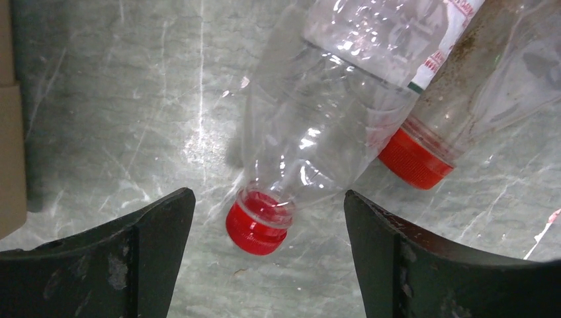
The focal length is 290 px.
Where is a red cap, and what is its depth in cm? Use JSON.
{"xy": [409, 160], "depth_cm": 12.6}
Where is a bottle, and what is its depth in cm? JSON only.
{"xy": [450, 122], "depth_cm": 12.2}
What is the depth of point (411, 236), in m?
0.086
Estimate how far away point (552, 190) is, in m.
0.158
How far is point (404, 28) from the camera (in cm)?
9.2
